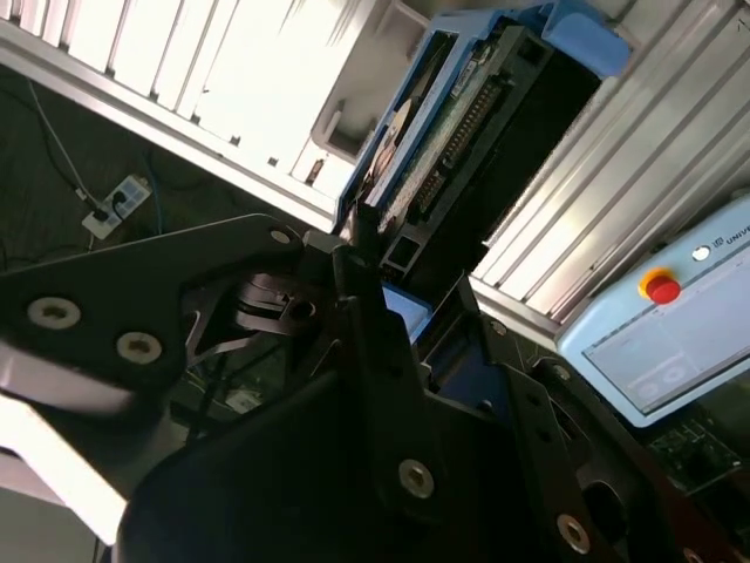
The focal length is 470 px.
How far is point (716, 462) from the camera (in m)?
1.909
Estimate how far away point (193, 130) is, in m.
0.435
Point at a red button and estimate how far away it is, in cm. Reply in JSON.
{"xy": [662, 287], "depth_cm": 45.9}
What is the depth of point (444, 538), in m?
0.066
